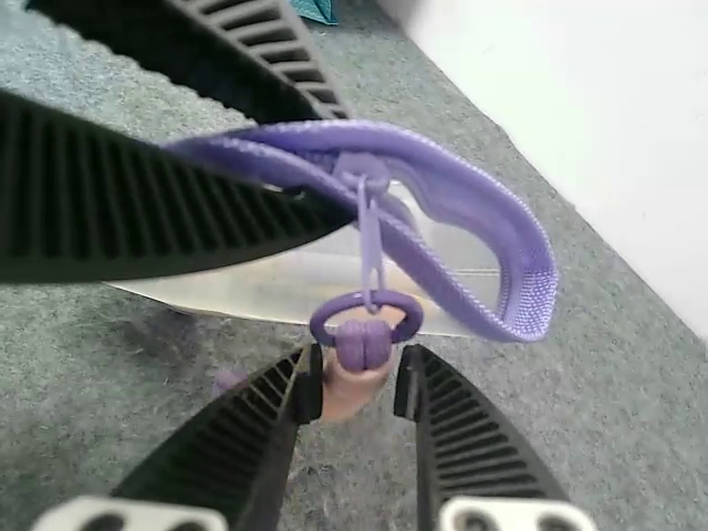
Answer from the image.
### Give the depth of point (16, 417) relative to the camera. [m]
0.232 meters or so.

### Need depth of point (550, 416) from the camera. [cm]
Its depth is about 33.3 centimeters.

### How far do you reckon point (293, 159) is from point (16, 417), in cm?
Around 22.8 centimeters.

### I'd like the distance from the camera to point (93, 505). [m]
It's about 0.066 meters away.

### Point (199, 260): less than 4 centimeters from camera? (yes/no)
No

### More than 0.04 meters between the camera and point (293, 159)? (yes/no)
Yes

